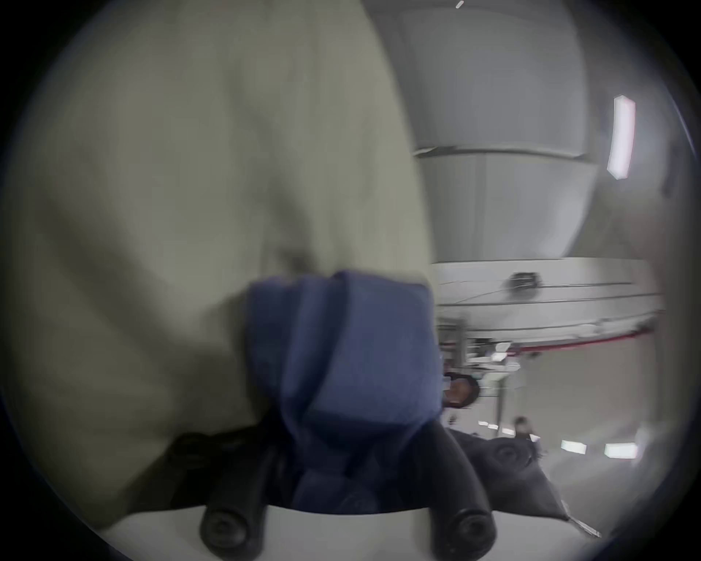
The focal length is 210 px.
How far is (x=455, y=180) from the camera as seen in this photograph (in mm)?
1283

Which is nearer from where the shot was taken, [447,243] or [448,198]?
[448,198]

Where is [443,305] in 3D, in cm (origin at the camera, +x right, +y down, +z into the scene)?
(123.0, 32.1, 255.5)

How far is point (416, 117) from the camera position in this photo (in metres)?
0.989

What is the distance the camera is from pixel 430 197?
4.799 ft

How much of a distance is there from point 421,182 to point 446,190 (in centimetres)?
21.2

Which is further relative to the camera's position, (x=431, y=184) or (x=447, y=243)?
(x=447, y=243)

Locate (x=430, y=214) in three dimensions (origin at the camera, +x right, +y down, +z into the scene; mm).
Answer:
(667, -562, 1601)

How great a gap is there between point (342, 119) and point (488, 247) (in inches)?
81.86

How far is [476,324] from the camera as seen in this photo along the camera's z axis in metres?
2.400

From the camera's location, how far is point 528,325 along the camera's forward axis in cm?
212.8

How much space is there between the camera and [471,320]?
2.406 m

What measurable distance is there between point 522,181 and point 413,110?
97.7 cm

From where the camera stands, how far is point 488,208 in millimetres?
1397

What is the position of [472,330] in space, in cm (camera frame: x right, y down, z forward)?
(165.6, 66.0, 245.0)

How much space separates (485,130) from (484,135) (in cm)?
3.4

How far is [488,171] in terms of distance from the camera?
114.1cm

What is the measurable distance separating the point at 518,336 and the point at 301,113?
130.26 inches

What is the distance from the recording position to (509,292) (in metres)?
2.148

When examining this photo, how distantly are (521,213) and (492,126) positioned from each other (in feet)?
2.686
